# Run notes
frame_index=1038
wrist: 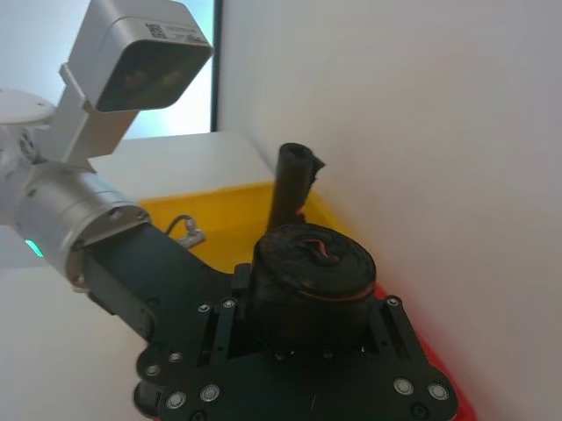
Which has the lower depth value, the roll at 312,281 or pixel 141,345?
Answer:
The roll at 312,281.
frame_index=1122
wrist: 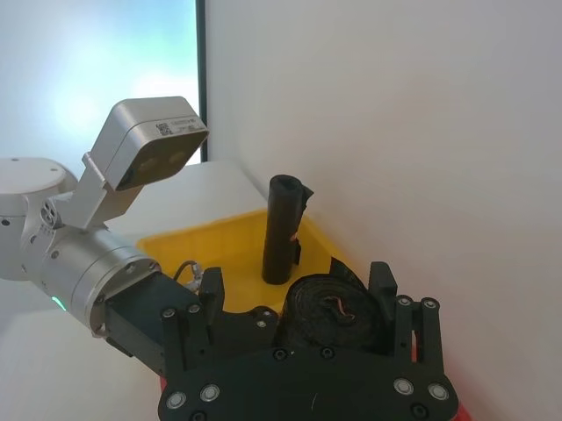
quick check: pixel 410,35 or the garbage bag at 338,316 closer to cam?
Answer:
The garbage bag at 338,316.
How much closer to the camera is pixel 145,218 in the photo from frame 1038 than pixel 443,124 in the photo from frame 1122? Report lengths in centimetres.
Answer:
11.6 cm.
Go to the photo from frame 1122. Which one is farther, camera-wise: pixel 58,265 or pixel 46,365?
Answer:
Pixel 46,365.
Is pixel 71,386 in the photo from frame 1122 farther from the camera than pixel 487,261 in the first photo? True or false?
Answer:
True.
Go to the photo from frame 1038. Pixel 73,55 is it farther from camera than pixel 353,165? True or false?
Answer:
False.
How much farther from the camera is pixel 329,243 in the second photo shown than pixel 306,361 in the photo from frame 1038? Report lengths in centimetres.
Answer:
35.8 cm.
